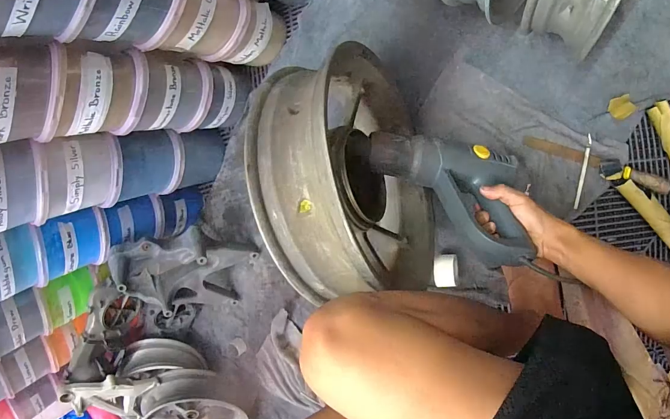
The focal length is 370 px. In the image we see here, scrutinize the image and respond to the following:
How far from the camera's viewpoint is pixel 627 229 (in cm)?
52.9

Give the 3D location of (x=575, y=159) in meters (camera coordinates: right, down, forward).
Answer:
(0.416, -0.095, 0.545)

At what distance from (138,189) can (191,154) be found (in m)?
0.159

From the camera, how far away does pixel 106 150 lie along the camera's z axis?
1.919 feet

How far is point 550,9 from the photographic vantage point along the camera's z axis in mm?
351

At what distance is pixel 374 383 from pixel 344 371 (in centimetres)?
2.9

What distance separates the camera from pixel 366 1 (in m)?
0.674

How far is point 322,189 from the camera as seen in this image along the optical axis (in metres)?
0.372

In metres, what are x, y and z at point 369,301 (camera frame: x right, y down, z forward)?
(0.033, 0.092, 0.361)

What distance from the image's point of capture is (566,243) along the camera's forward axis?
15.47 inches

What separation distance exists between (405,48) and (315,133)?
40.3 cm

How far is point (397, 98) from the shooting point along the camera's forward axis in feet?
2.252

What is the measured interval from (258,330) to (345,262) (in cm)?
62.8

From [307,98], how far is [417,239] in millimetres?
331

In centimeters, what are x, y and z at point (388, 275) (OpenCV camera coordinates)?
(8.0, 10.0, 54.8)

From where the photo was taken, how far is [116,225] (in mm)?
708

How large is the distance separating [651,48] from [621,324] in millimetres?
521

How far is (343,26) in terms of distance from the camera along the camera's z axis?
70.9 cm
